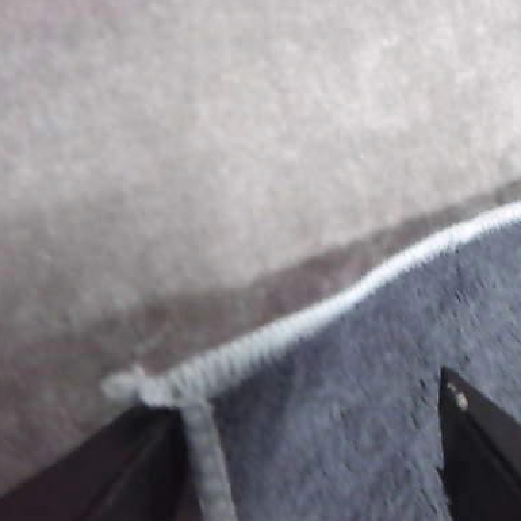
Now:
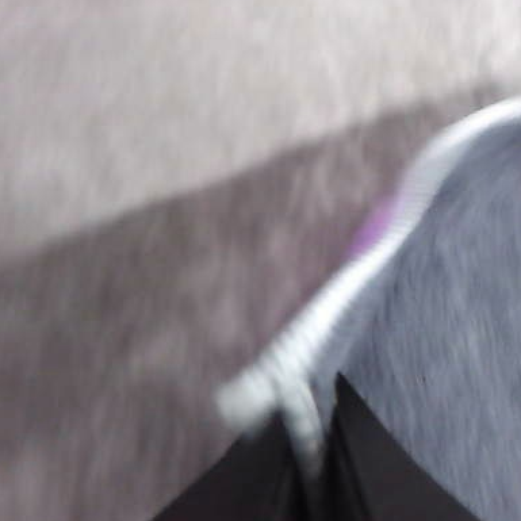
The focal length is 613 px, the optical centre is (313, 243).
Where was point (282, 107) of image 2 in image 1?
[310, 227]
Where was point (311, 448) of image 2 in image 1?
on the gripper
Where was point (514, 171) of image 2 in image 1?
out of view
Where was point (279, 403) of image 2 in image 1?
on the gripper
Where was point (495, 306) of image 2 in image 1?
out of view
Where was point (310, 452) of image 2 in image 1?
on the gripper
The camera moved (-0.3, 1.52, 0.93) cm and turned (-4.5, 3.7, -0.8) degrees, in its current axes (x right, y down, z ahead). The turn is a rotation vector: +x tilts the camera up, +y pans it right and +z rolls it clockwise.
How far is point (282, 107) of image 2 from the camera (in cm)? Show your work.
In image 1: (310, 227)
Lens distortion: small
Without the rotation = (310, 227) rotated by (4.5, -3.7, 0.8) degrees = (271, 178)
Parallax in y = 178 - 107 = 71 px
Pixels from centre = 178 - 243 = -65 px
Depth = (focal length * move down - pixels from centre * move ahead) / parallax = (613 * 1.52 - (-65) * 0.93) / 71 = (931.76 - (-60.45)) / 71 = 992.21 / 71 = 14.0 cm
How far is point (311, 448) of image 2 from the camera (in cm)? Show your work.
In image 1: it moves with the camera, so can't triangulate
Estimated depth ~ 10.0 cm
